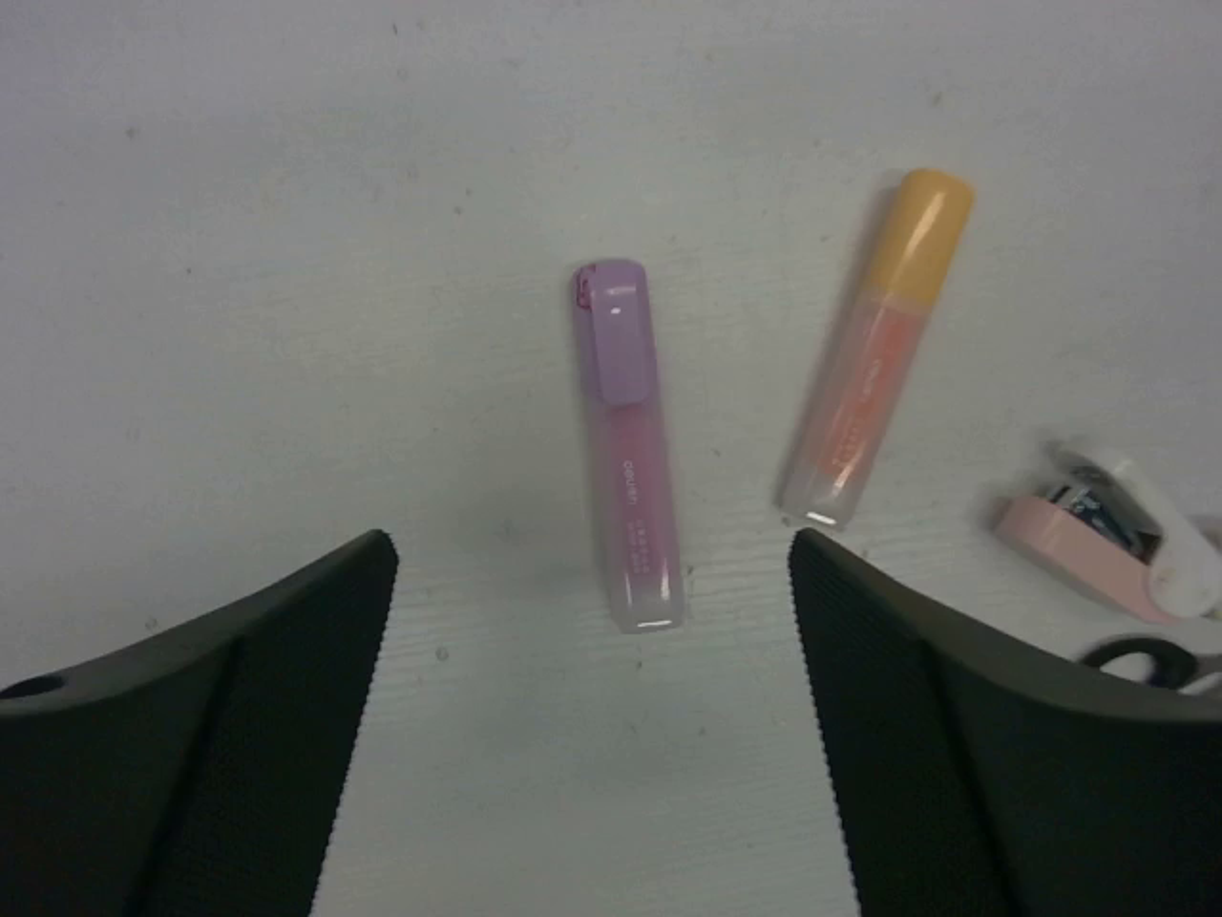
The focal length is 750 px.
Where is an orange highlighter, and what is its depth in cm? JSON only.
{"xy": [850, 411], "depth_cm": 23.6}
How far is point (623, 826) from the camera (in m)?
0.252
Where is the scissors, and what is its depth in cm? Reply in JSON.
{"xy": [1177, 667], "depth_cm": 26.1}
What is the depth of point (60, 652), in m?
0.237
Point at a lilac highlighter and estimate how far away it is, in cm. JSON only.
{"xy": [613, 323], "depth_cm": 23.1}
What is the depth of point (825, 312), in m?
0.249
